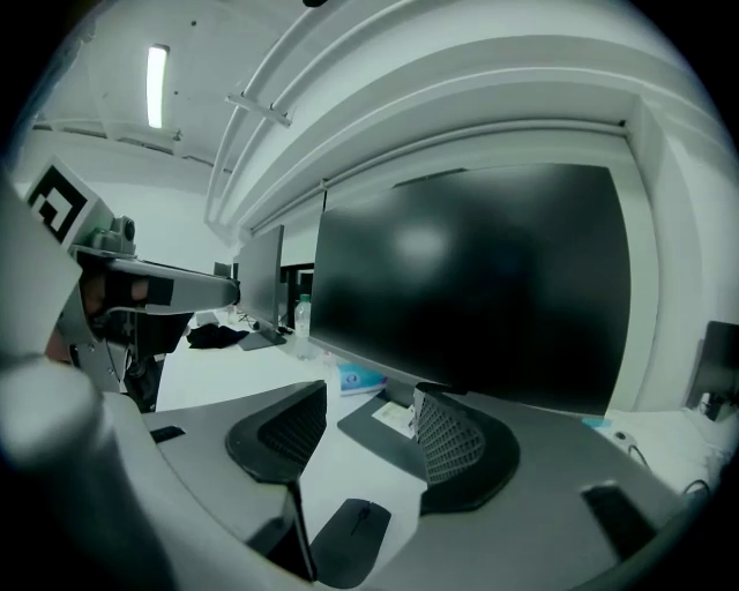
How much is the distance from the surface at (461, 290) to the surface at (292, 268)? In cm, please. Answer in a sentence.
The vector from the surface at (461, 290) to the surface at (292, 268) has a length of 145.7 cm.
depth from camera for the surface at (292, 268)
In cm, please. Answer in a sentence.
The camera sees the surface at (292, 268) at a depth of 140.8 cm.
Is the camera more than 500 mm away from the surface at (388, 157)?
yes
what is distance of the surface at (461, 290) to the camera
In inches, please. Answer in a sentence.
In camera coordinates, the surface at (461, 290) has a depth of 7.9 in.
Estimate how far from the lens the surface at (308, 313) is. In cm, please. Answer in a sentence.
Looking through the camera, the surface at (308, 313) is about 52.6 cm away.
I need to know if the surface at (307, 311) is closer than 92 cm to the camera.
yes
